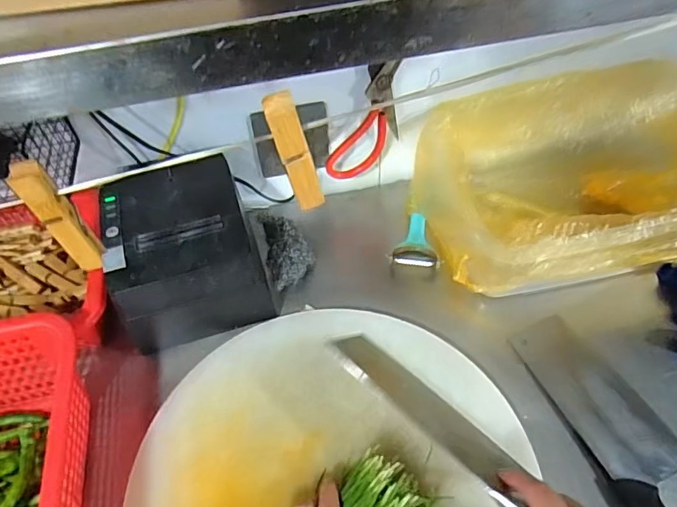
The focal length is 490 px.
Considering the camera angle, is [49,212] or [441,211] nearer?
[49,212]

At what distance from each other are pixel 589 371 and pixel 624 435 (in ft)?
0.22

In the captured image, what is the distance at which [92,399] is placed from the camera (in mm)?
523

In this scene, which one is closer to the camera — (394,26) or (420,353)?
(394,26)

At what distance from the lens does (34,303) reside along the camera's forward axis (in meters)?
0.55

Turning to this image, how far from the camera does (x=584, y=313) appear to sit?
0.55 m

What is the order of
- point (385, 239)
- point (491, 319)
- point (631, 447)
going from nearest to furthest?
point (631, 447), point (491, 319), point (385, 239)

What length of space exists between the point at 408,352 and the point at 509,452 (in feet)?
0.43

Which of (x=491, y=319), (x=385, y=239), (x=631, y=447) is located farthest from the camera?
(x=385, y=239)

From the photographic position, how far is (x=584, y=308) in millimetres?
550

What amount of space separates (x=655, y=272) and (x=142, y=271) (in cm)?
57.2

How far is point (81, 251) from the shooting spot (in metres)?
0.24

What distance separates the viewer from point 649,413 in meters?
0.48

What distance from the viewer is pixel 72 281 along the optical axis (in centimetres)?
56.2

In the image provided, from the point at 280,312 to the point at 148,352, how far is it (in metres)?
0.15

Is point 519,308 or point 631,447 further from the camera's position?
point 519,308

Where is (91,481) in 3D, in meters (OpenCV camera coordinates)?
(-0.240, 0.222, 0.463)

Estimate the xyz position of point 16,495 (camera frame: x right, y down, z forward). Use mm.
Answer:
(-288, 217, 426)

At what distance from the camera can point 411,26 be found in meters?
0.20

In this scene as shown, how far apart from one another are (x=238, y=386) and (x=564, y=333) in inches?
13.84

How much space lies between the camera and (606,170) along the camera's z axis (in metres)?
0.62

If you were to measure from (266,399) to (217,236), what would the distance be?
0.17m

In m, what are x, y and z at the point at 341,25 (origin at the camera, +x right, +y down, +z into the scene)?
(0.001, -0.086, 0.191)
